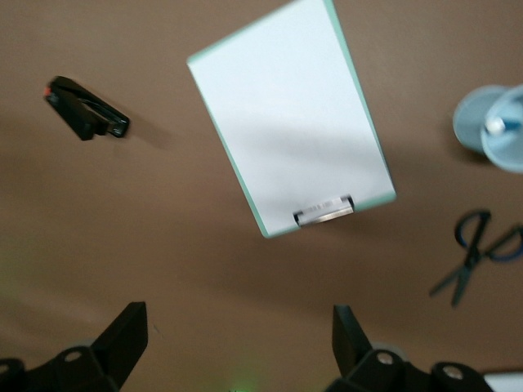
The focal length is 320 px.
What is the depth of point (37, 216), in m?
0.63
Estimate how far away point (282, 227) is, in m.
0.52
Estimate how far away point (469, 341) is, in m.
0.52
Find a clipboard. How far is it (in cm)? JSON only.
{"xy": [279, 85], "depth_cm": 45.9}
